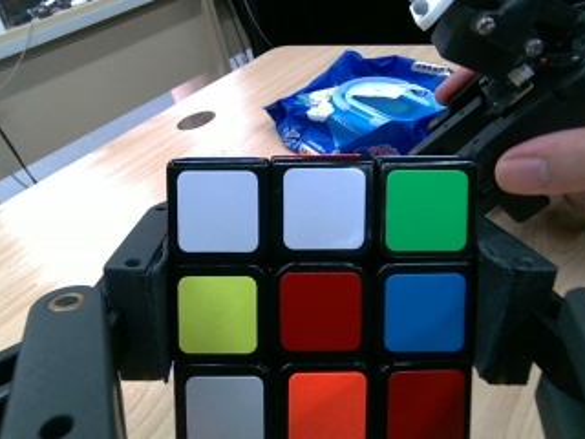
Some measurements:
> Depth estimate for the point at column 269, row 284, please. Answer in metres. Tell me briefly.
That's 0.081 meters.
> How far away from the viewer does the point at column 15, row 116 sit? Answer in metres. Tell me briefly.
It's about 1.302 meters away.
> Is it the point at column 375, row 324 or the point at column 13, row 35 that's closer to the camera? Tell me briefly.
I'd say the point at column 375, row 324.
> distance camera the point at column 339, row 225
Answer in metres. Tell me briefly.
About 0.081 meters from the camera.
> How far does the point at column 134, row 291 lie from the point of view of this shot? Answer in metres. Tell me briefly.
Around 0.071 meters.
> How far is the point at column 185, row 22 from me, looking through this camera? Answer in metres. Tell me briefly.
Its depth is about 1.670 meters.
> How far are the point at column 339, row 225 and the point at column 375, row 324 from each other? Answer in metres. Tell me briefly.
Looks like 0.021 meters.
